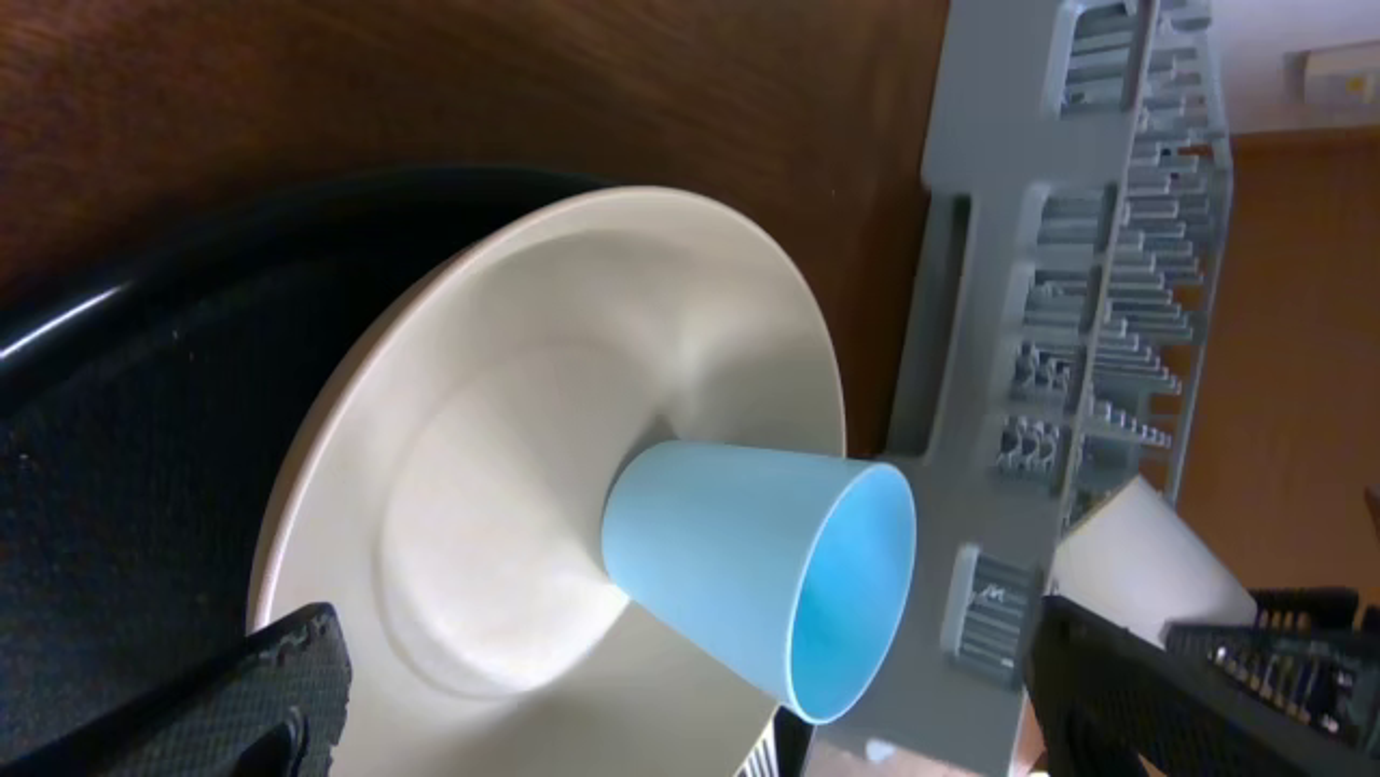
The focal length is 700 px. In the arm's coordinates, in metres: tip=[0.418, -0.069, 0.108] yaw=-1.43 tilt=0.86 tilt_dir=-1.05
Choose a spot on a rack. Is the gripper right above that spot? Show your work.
Rack: pixel (1074, 171)
Spot straight below the gripper: (359, 474)
Error right in the picture ≈ 0.316 m
Error up in the picture ≈ 0.100 m
Picture right, in the arm's axes = (cos(yaw), sin(yaw)) = (cos(-1.43), sin(-1.43)) = (0.140, -0.990)
Picture up, in the arm's axes = (-sin(yaw), cos(yaw)) = (0.990, 0.140)
Move = error right × picture right + error up × picture up = 0.316 × (0.140, -0.990) + 0.100 × (0.990, 0.140) = (0.143, -0.299) m
New position = tip + move = (0.418, -0.069) + (0.143, -0.299) = (0.561, -0.368) m
Length of the move = √(0.143² + (-0.299)²) = 0.331 m
Lined up (within 0.02 m)? 0.331 ≥ 0.02, so no
